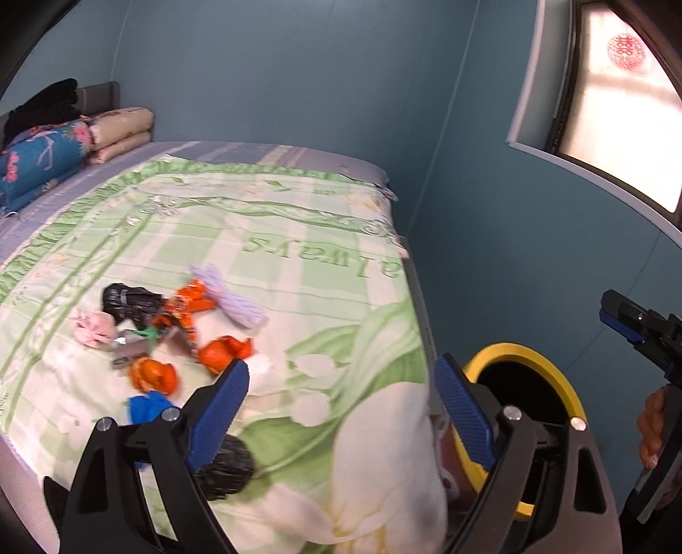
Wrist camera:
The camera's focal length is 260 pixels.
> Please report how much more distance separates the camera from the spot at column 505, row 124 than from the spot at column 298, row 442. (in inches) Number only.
17.8
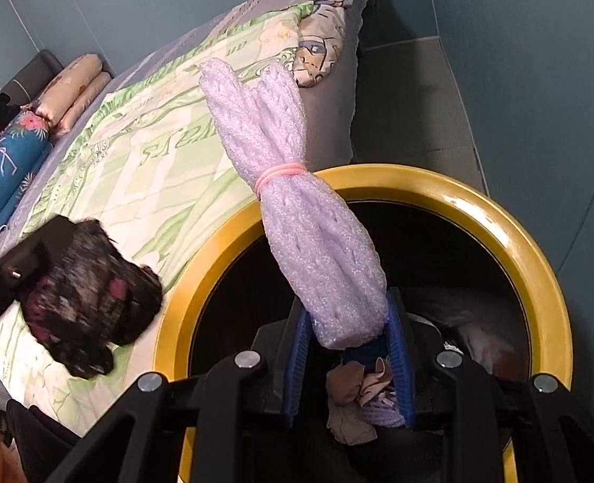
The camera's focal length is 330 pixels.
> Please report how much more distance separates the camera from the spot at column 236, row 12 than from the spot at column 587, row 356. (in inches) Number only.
40.8
